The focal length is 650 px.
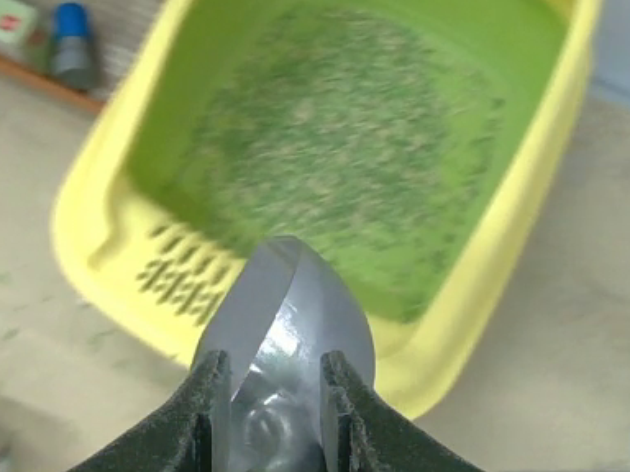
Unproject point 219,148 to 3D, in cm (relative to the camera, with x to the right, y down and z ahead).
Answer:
(-7.7, -6.9, 52.1)

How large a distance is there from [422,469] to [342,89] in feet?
1.57

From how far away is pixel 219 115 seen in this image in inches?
20.97

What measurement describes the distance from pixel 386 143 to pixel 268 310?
1.226 ft

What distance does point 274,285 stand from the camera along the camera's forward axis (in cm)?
17.2

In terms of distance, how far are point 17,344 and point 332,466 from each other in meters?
0.42

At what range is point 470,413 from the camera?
1.528 ft

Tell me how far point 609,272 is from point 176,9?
0.37 m

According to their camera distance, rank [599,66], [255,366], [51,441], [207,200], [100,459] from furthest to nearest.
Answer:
[599,66] → [207,200] → [51,441] → [255,366] → [100,459]

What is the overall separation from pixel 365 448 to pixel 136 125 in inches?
13.68

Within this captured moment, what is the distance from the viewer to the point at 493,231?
379 millimetres

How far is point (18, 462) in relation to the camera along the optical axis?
43.8cm

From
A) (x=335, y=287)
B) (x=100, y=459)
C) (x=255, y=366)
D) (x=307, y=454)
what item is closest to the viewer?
(x=100, y=459)

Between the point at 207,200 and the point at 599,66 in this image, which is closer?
the point at 207,200

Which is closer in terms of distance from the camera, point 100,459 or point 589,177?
point 100,459

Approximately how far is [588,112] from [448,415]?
28.2 centimetres

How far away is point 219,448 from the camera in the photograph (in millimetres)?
111

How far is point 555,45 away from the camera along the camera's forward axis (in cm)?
48.3

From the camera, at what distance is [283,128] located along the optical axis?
523mm

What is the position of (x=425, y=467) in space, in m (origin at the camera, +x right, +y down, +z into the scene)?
(0.014, 0.029, 0.079)

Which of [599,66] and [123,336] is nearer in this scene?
[123,336]

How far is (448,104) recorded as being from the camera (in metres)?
0.55

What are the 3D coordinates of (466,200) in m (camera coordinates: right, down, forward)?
(0.119, -0.027, 0.518)
